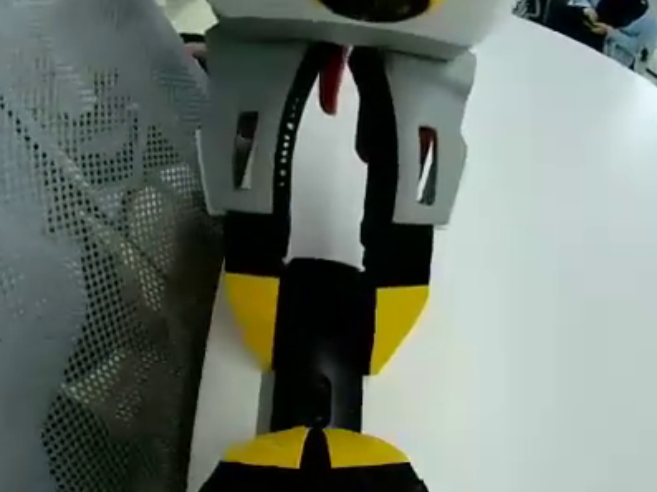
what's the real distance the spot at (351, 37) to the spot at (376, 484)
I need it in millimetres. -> 130 millimetres
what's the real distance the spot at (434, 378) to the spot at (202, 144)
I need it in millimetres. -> 149 millimetres
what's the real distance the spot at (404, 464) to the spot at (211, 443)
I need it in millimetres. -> 97 millimetres
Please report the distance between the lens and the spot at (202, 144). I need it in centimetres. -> 12.5 centimetres
